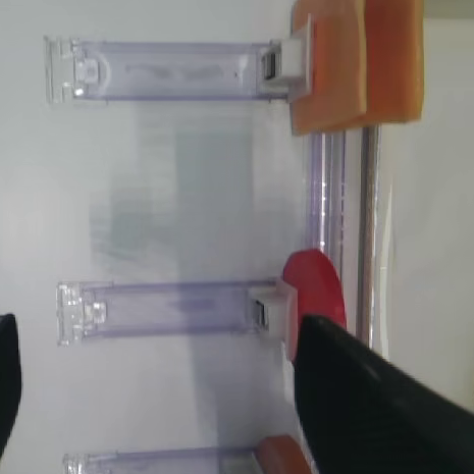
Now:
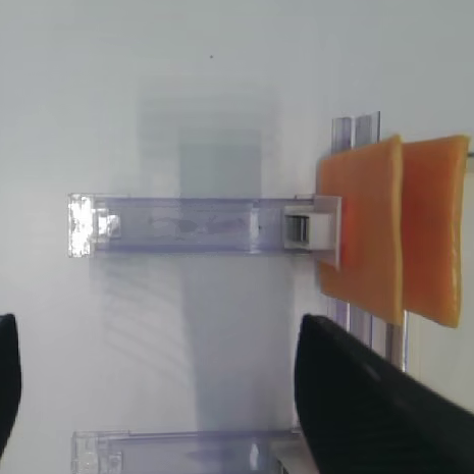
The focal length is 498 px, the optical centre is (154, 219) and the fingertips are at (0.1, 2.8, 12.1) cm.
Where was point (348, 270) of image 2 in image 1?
[318, 94]
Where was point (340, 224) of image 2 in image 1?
[310, 49]
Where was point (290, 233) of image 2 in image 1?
[264, 75]
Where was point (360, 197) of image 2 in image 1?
[328, 17]
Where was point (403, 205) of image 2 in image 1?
[366, 9]
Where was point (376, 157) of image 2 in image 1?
out of view
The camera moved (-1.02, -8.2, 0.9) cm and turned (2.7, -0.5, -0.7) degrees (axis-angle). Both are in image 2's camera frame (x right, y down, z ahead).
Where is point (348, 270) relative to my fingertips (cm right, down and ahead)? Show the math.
In image 1: (318, 94)
Lens distortion: small
With the camera's turn undone = (318, 94) rotated by (-2.7, 0.5, 0.7) degrees = (322, 120)
Shift in y = 120 - 270 = -150 px
Pixels from centre = 120 - 219 = -99 px
Depth = (focal length × move down - pixels from centre × move ahead) / shift = (498 × (-8.2) - (-99) × 0.9) / (-150) = (-4083.6 - (-89.1)) / (-150) = -3994.5 / (-150) = 26.6 cm
Right of the camera ≈ 10.2 cm
Down from the camera ≈ 2.7 cm
From the fingertips = (right, down, depth) - fingertips = (10.2, 2.7, 26.6) - (0.1, 2.8, 12.1) = (10.1, -0.1, 14.5) cm
If I closed now, would that point be between the fingertips? no
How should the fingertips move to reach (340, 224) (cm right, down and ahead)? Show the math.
In image 1: (310, 49)
Lens distortion: small
With the camera's turn undone = (310, 49) rotated by (-2.7, 0.5, 0.7) degrees = (314, 76)
Shift in y = 76 - 224 = -148 px
Pixels from centre = 76 - 219 = -143 px
Depth = (focal length × move down - pixels from centre × move ahead) / shift = (498 × (-8.2) - (-143) × 0.9) / (-148) = (-4083.6 - (-128.7)) / (-148) = -3954.9 / (-148) = 26.7 cm
Right of the camera = (x - centre x) × depth / focal length = (340 - 154) × 26.7 / 498 = 10.0 cm
Down from the camera = (y - centre y) × depth / focal length = (224 - 219) × 26.7 / 498 = 0.3 cm
From the fingertips = (right, down, depth) - fingertips = (10.0, 0.3, 26.7) - (0.1, 2.8, 12.1) = (9.9, -2.5, 14.6) cm
If I closed now, would that point be between the fingertips? no
